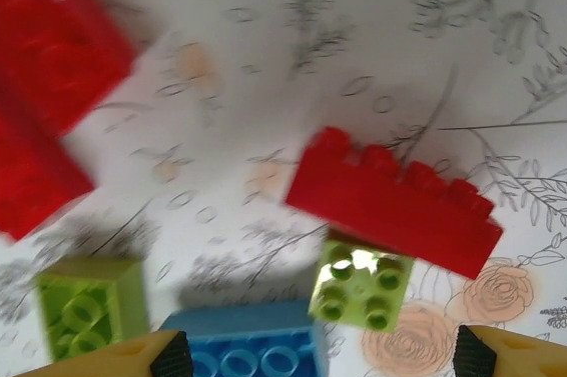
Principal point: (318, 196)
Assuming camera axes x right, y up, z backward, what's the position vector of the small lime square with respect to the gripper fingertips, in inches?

0.5, 0.2, -1.7

